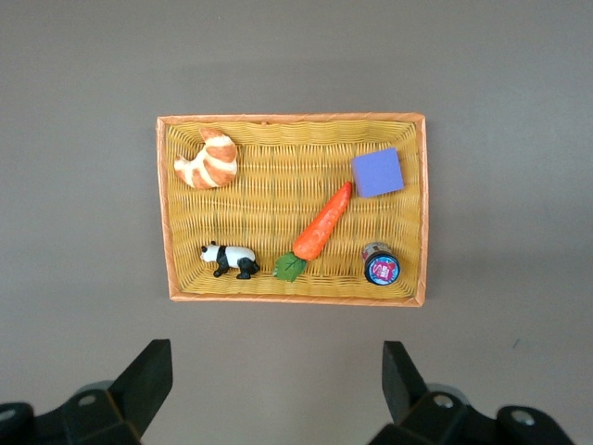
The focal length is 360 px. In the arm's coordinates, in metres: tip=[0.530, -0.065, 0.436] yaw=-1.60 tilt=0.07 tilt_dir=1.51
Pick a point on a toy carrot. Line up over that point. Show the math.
Toy carrot: at (309, 243)
Spot straight below the gripper: (311, 244)
Offset right in the picture ≈ -0.002 m
Offset up in the picture ≈ 0.002 m
Picture right, in the arm's axes = (cos(yaw), sin(yaw)) = (cos(-1.60), sin(-1.60)) = (-0.029, -1.000)
Picture up, in the arm's axes = (-sin(yaw), cos(yaw)) = (1.000, -0.029)
Move = offset right × picture right + offset up × picture up = -0.002 × (-0.029, -1.000) + 0.002 × (1.000, -0.029) = (0.002, 0.002) m
Goal = tip + move = (0.530, -0.065) + (0.002, 0.002) = (0.532, -0.063) m
Distance to move = √(0.002² + 0.002²) = 0.003 m
Lined up to begin with (within 0.02 m)? 0.003 < 0.02, so yes
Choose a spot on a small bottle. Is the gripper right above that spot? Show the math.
Small bottle: at (382, 266)
Spot straight below the gripper: (311, 244)
Offset right in the picture ≈ 0.102 m
Offset up in the picture ≈ -0.026 m
Picture right, in the arm's axes = (cos(yaw), sin(yaw)) = (cos(-1.60), sin(-1.60)) = (-0.029, -1.000)
Picture up, in the arm's axes = (-sin(yaw), cos(yaw)) = (1.000, -0.029)
Move = offset right × picture right + offset up × picture up = 0.102 × (-0.029, -1.000) + (-0.026) × (1.000, -0.029) = (-0.029, -0.101) m
Goal = tip + move = (0.530, -0.065) + (-0.029, -0.101) = (0.501, -0.166) m
Distance to move = √((-0.029)² + (-0.101)²) = 0.105 m
Lined up (within 0.02 m)? 0.105 ≥ 0.02, so no
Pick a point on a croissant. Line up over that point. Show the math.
Croissant: at (213, 169)
Spot straight below the gripper: (311, 244)
Offset right in the picture ≈ -0.147 m
Offset up in the picture ≈ 0.119 m
Picture right, in the arm's axes = (cos(yaw), sin(yaw)) = (cos(-1.60), sin(-1.60)) = (-0.029, -1.000)
Picture up, in the arm's axes = (-sin(yaw), cos(yaw)) = (1.000, -0.029)
Move = offset right × picture right + offset up × picture up = -0.147 × (-0.029, -1.000) + 0.119 × (1.000, -0.029) = (0.123, 0.144) m
Goal = tip + move = (0.530, -0.065) + (0.123, 0.144) = (0.653, 0.079) m
Distance to move = √(0.123² + 0.144²) = 0.189 m
Lined up to begin with (within 0.02 m)? 0.189 ≥ 0.02, so no
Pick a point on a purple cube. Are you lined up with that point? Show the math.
Purple cube: at (377, 171)
Spot straight below the gripper: (311, 244)
Offset right in the picture ≈ 0.098 m
Offset up in the picture ≈ 0.108 m
Picture right, in the arm's axes = (cos(yaw), sin(yaw)) = (cos(-1.60), sin(-1.60)) = (-0.029, -1.000)
Picture up, in the arm's axes = (-sin(yaw), cos(yaw)) = (1.000, -0.029)
Move = offset right × picture right + offset up × picture up = 0.098 × (-0.029, -1.000) + 0.108 × (1.000, -0.029) = (0.105, -0.101) m
Goal = tip + move = (0.530, -0.065) + (0.105, -0.101) = (0.635, -0.166) m
Distance to move = √(0.105² + (-0.101)²) = 0.146 m
Lined up (within 0.02 m)? 0.146 ≥ 0.02, so no
